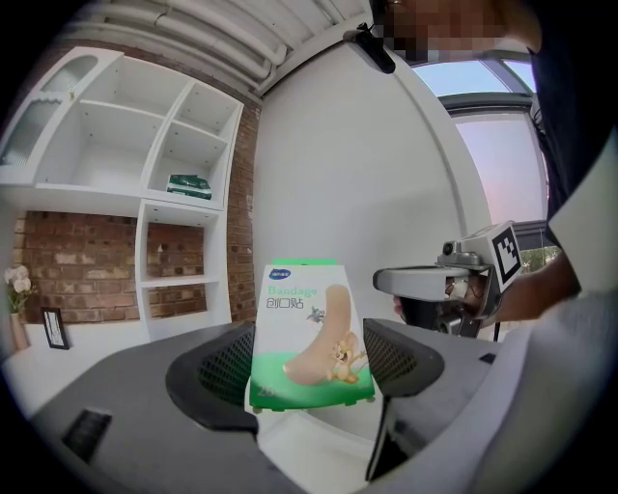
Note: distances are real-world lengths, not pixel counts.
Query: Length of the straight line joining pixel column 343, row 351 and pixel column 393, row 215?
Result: I get 51.0 cm.
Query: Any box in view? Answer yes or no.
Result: Yes
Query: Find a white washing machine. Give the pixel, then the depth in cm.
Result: I can't answer that: there isn't a white washing machine in the photo.
